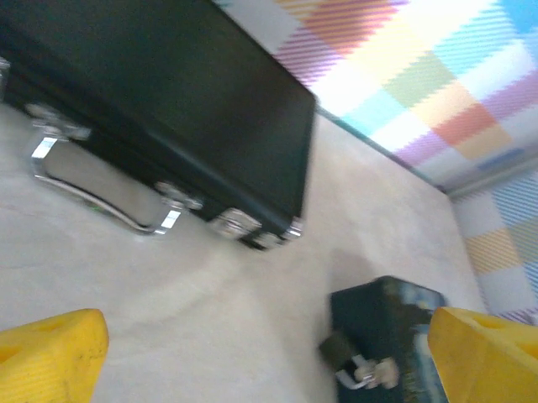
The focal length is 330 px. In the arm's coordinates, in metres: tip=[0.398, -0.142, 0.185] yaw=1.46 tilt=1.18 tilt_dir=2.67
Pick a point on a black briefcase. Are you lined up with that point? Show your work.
Black briefcase: at (169, 109)
Where the gripper would land if lowered straight down: (87, 377)
Gap right in the picture ~ -0.012 m (measured parallel to the ground, though from here the point appears right of the landing spot)
Gap up in the picture ~ 0.167 m
Picture right, in the arm's axes = (cos(yaw), sin(yaw)) = (cos(1.46), sin(1.46)) = (0.111, 0.994)
Picture up, in the arm's axes = (-sin(yaw), cos(yaw)) = (-0.994, 0.111)
Move = gap right * picture right + gap up * picture up = -0.012 * (0.111, 0.994) + 0.167 * (-0.994, 0.111) = (-0.167, 0.007) m
Target = tip + move = (0.398, -0.142) + (-0.167, 0.007) = (0.231, -0.135) m
Distance to move = sqrt((-0.167)**2 + 0.007**2) = 0.167 m
Lined up (within 0.02 m)? 0.167 >= 0.02, so no
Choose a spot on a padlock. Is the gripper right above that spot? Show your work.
Padlock: at (357, 368)
Where the gripper would land if lowered straight down: (87, 377)
Gap right in the picture ~ 0.214 m
Gap up in the picture ~ 0.018 m
Picture right, in the arm's axes = (cos(yaw), sin(yaw)) = (cos(1.46), sin(1.46)) = (0.111, 0.994)
Picture up, in the arm's axes = (-sin(yaw), cos(yaw)) = (-0.994, 0.111)
Move = gap right * picture right + gap up * picture up = 0.214 * (0.111, 0.994) + 0.018 * (-0.994, 0.111) = (0.006, 0.215) m
Target = tip + move = (0.398, -0.142) + (0.006, 0.215) = (0.404, 0.073) m
Distance to move = sqrt(0.006**2 + 0.215**2) = 0.215 m
Lined up (within 0.02 m)? 0.215 >= 0.02, so no
